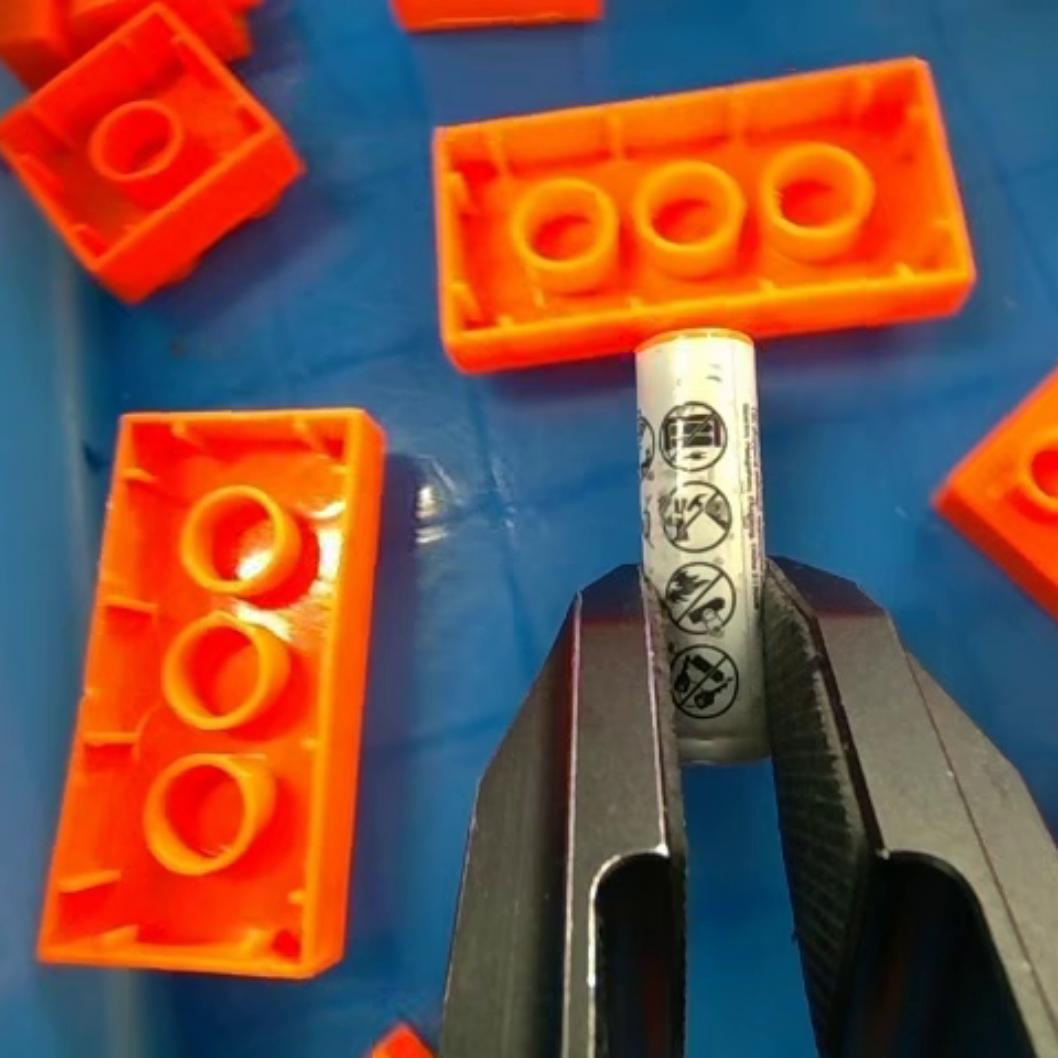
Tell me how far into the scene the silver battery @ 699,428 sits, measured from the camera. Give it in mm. 100
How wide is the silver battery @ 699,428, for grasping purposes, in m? 0.013
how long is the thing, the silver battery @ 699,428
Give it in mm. 49
